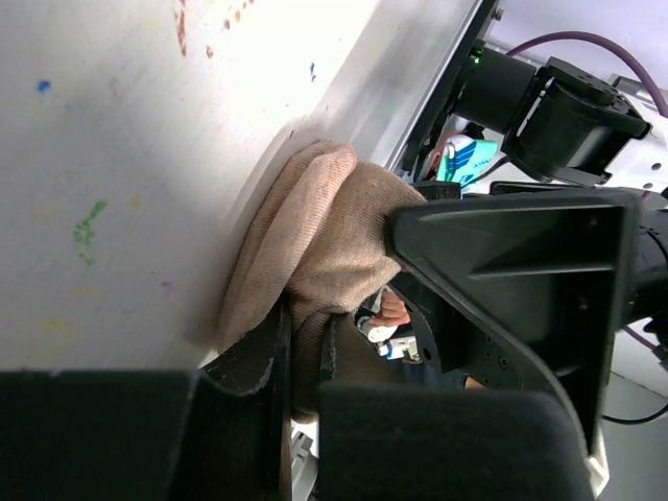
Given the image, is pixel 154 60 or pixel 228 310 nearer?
pixel 154 60

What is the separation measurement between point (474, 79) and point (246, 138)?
0.33 metres

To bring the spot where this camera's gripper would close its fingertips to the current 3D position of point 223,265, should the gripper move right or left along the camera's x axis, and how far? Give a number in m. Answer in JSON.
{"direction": "left", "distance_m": 0.023}

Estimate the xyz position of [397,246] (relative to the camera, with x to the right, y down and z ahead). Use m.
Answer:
(0.019, -0.002, 0.120)

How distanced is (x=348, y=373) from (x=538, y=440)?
0.162 ft

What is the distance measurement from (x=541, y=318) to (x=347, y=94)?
10.5 centimetres

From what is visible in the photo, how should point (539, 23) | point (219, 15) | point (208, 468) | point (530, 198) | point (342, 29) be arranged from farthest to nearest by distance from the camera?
point (539, 23) → point (530, 198) → point (342, 29) → point (219, 15) → point (208, 468)

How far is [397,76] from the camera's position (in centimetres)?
19.2

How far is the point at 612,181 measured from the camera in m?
0.35

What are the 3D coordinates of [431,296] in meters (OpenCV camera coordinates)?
(0.047, 0.021, 0.194)

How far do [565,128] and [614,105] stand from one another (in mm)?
40

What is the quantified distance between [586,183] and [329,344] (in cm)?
35.0

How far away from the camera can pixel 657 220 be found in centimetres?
20.6

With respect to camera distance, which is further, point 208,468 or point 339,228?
point 339,228

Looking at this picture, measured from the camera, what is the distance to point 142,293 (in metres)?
0.08

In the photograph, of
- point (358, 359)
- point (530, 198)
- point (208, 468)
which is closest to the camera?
point (208, 468)

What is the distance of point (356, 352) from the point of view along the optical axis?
0.09m

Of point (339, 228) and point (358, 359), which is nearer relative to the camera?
point (358, 359)

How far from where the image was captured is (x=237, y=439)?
0.05 m

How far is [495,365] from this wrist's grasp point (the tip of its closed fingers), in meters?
0.10

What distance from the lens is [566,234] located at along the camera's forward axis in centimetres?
13.8

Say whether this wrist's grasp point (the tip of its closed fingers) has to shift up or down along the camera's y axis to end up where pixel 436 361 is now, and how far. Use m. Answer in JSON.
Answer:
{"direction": "down", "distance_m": 0.039}

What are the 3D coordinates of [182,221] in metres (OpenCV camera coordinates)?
(-0.029, -0.006, 0.078)

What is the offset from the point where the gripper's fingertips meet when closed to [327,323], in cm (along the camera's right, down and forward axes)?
(0.4, 0.1, -3.8)

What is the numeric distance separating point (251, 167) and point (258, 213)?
0.02 m

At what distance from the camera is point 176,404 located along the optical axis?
3.2cm

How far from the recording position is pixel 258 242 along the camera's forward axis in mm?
114
